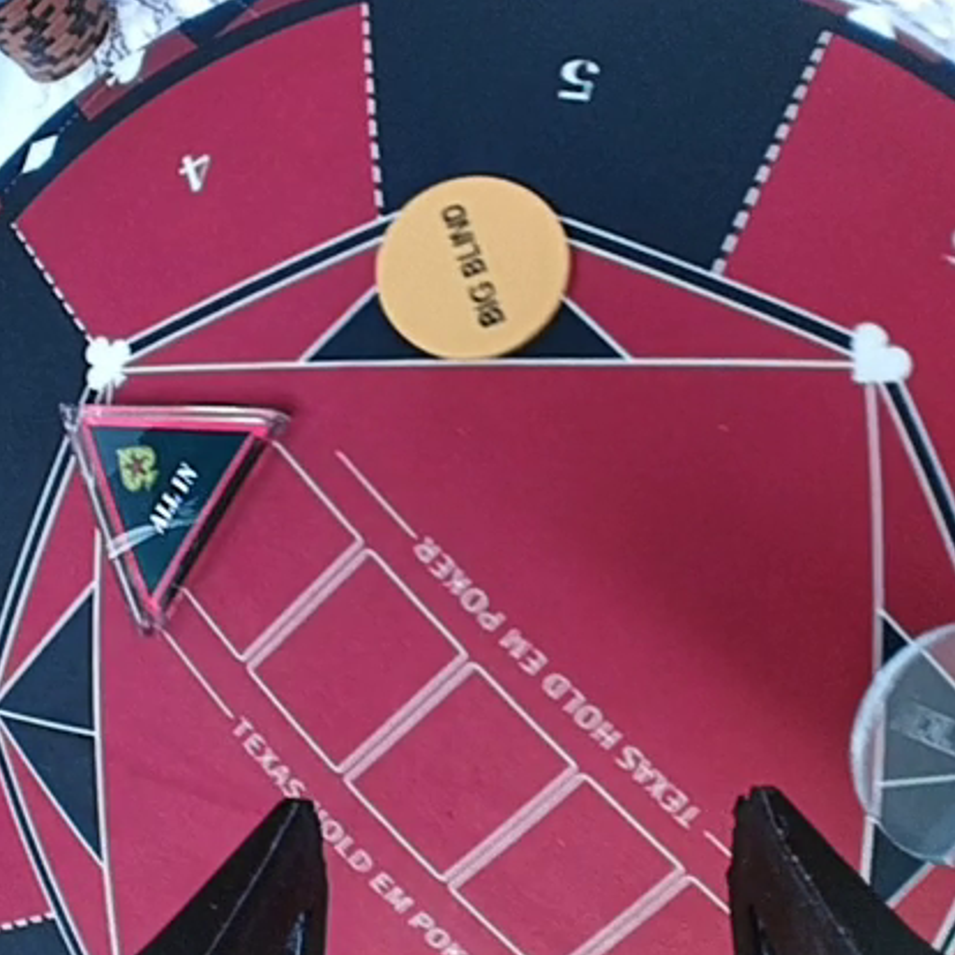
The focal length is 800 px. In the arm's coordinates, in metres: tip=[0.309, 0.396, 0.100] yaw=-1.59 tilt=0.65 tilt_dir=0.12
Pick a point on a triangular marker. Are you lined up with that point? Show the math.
Triangular marker: at (162, 469)
Where the gripper would land, going straight down: (565, 726)
Error right in the picture ≈ -0.104 m
Error up in the picture ≈ 0.063 m
Picture right, in the arm's axes = (cos(yaw), sin(yaw)) = (cos(-1.59), sin(-1.59)) = (-0.019, -1.000)
Picture up, in the arm's axes = (-sin(yaw), cos(yaw)) = (1.000, -0.019)
Move = error right × picture right + error up × picture up = -0.104 × (-0.019, -1.000) + 0.063 × (1.000, -0.019) = (0.065, 0.103) m
Target = tip + move = (0.309, 0.396) + (0.065, 0.103) = (0.374, 0.499) m
Distance to move = √(0.065² + 0.103²) = 0.122 m
Lined up (within 0.02 m)? 0.122 ≥ 0.02, so no
